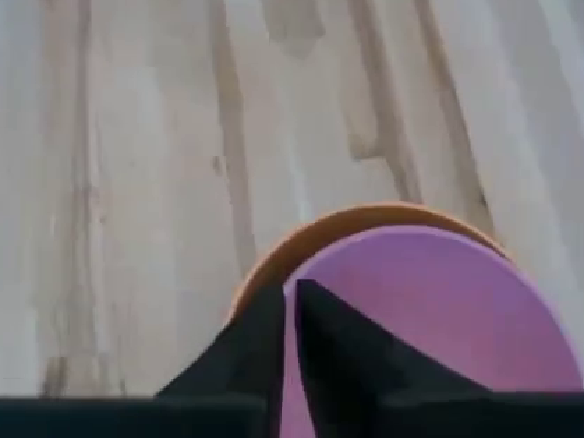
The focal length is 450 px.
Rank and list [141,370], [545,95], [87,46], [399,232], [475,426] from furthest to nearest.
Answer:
1. [545,95]
2. [87,46]
3. [141,370]
4. [399,232]
5. [475,426]

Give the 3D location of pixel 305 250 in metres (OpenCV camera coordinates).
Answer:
(0.006, 0.015, 0.220)

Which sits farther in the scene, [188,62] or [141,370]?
[188,62]

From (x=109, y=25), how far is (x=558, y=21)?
1.132 ft

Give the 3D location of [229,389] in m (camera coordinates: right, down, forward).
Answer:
(-0.008, 0.022, 0.058)

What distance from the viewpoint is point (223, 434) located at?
3.3 centimetres

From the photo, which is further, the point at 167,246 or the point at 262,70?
the point at 262,70

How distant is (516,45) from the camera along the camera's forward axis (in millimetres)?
366

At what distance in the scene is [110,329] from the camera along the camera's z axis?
0.889 ft

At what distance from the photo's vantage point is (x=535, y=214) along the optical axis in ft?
1.077

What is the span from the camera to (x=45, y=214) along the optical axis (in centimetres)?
28.4

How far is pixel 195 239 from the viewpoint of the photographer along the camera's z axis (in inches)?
11.55

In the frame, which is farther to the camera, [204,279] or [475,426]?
[204,279]

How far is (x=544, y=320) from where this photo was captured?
0.210 m

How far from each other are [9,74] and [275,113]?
19.2cm

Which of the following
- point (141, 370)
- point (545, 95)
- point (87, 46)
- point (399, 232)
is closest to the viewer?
point (399, 232)

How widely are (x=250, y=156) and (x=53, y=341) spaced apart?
173 mm

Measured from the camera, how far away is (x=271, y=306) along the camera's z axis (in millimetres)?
89

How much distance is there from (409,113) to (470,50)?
0.075m

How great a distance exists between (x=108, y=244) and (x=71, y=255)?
0.024 m

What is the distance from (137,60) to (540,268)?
314mm

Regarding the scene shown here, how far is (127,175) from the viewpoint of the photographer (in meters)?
0.299

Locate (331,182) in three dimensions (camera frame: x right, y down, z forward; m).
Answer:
(0.026, -0.025, 0.316)
